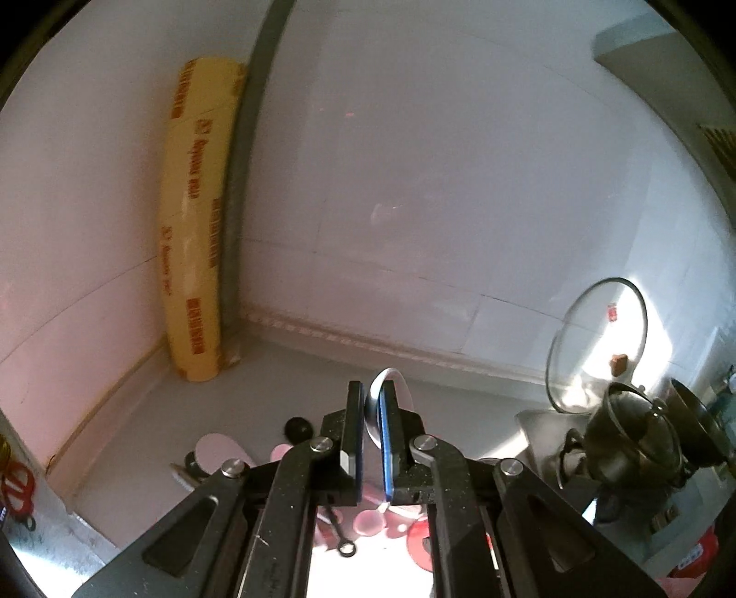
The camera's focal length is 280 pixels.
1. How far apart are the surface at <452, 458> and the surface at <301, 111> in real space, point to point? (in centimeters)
roughly 47.5 centimeters
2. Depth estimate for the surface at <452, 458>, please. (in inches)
roughly 2.7 inches
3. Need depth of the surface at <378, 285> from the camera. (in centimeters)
roughly 47.6 centimeters
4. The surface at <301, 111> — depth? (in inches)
roughly 13.9 inches
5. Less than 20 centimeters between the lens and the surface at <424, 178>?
no
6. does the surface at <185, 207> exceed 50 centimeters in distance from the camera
no
